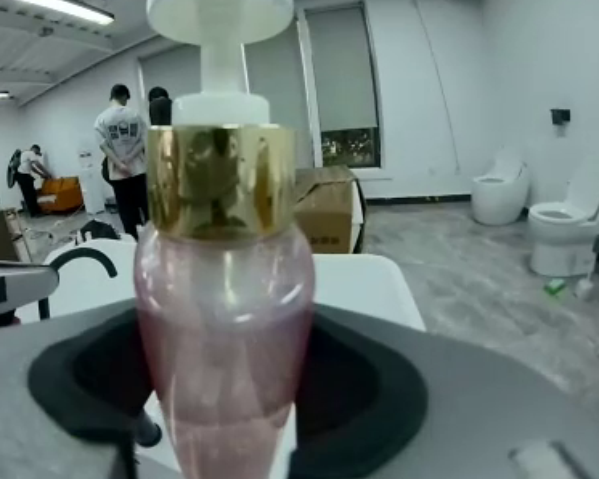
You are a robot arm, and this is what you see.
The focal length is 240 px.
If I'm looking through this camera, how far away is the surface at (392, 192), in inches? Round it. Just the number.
128
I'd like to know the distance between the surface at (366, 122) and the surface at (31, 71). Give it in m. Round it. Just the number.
5.90
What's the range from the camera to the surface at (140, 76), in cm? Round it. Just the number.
269
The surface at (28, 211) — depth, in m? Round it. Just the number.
3.13
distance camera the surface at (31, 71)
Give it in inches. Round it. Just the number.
74
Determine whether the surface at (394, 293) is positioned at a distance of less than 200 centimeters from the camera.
yes
